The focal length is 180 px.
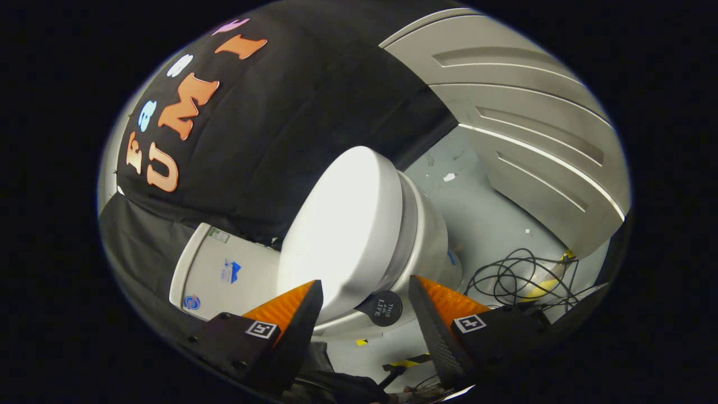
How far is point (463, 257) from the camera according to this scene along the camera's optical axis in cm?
55.8

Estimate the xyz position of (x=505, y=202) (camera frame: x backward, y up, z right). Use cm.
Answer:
(-53.4, 1.3, 53.9)

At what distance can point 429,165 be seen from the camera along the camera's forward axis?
38.35 inches

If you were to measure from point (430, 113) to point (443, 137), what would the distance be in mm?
213

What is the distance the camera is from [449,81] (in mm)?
210

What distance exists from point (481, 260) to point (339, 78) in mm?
1155

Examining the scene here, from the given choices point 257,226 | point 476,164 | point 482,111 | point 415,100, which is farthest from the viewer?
point 257,226

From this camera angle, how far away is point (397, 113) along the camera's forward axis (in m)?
0.950

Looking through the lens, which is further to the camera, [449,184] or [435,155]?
[435,155]

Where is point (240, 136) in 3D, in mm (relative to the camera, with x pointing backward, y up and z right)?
(-752, 437, -686)

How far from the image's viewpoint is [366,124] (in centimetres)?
95.8

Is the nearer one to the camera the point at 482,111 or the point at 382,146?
the point at 482,111

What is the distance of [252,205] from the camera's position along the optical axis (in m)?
1.067

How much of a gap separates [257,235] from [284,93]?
1.229 m

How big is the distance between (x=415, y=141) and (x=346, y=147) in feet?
1.564

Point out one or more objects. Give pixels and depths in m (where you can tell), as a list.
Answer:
- pale floor (482, 213): 0.588 m
- white cistern (224, 272): 0.370 m
- white ceramic toilet bowl (429, 235)
- white glossy oval toilet lid (342, 224)

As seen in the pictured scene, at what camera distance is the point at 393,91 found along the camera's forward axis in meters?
0.850

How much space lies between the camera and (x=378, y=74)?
75.6 cm
